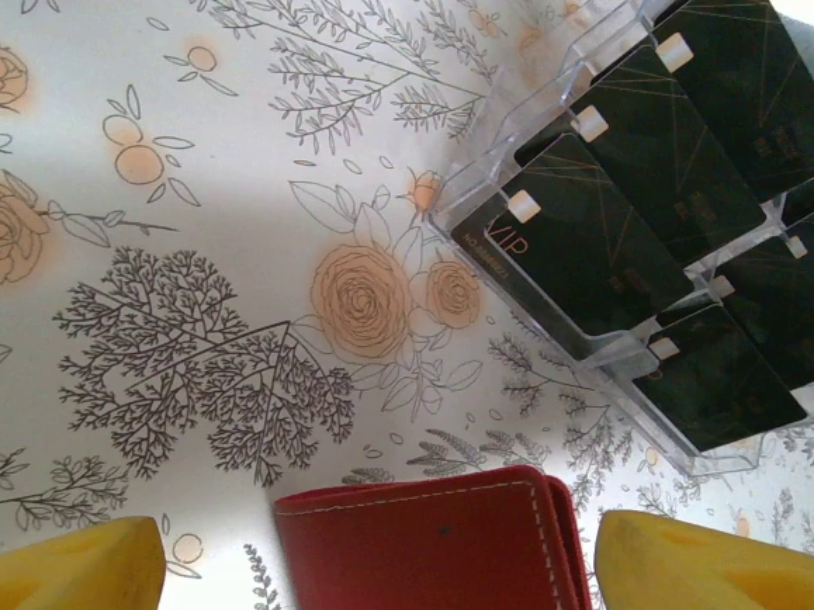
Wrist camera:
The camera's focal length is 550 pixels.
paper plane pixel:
Not found.
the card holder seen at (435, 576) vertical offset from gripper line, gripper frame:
2.8 centimeters down.
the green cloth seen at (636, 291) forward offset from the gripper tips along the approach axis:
Can't see any green cloth.
